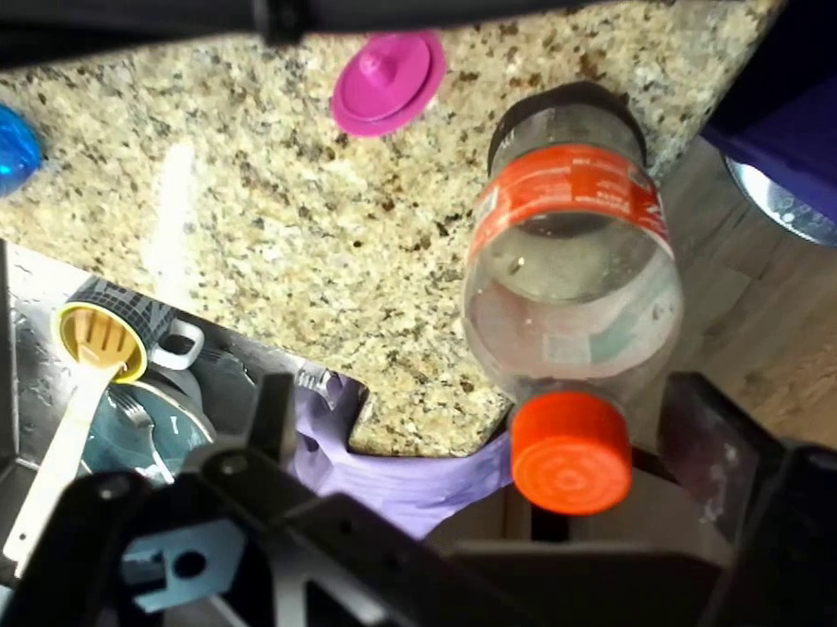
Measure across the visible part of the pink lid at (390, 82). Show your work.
Physical size ≈ 3.6 cm
Edge pixels: (357, 52), (421, 110)
Apparent size = √((421 - 357)² + (110 - 52)²) = 86 px
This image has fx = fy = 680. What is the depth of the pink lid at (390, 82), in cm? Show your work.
Distance = focal length × physical size / apparent size = 680 × 3.6 / 86 = 28.5 cm
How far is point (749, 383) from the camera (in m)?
1.52
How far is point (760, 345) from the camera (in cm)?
145.8
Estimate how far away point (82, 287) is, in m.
0.65
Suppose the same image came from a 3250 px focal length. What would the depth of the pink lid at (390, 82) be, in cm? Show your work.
Distance = focal length × physical size / apparent size = 3250 × 3.6 / 86 = 136.0 cm
